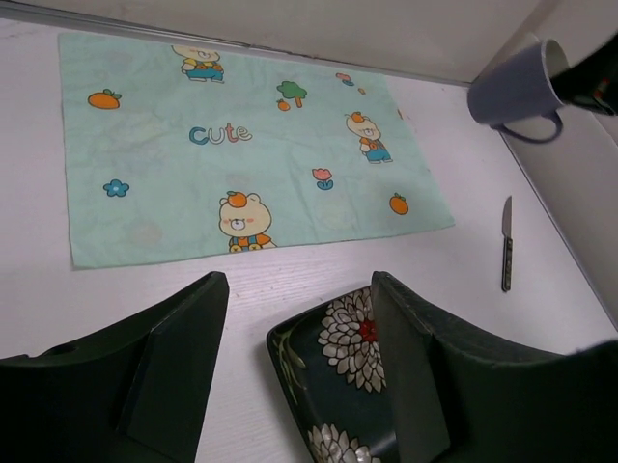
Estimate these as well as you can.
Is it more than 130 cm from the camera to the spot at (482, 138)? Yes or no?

No.

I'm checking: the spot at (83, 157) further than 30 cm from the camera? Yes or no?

Yes.

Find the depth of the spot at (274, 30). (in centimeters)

66.6

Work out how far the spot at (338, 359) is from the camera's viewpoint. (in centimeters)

44.2

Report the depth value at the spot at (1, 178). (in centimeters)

39.4

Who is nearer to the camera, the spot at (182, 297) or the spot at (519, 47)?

spot at (182, 297)

